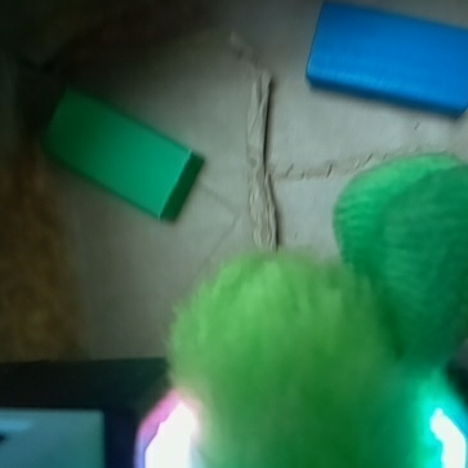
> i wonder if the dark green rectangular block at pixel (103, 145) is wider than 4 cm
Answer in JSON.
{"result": false}
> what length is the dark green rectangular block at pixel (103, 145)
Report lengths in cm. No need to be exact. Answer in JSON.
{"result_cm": 7}
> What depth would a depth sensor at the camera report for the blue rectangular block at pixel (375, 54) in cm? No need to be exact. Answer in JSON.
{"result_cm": 16}
